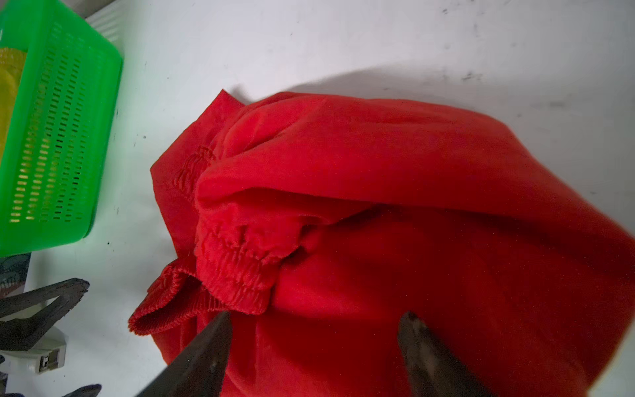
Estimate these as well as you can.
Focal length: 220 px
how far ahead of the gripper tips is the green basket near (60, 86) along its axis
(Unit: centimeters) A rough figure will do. 27 centimeters.
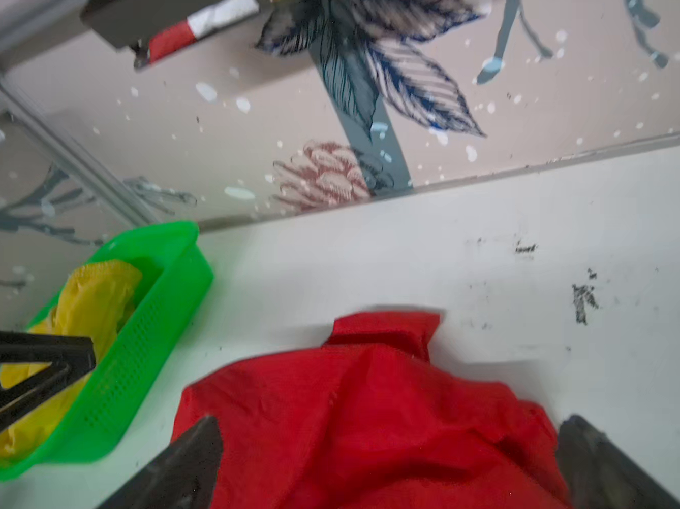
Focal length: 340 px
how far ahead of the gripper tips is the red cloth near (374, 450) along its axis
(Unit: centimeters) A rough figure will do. 13 centimeters.
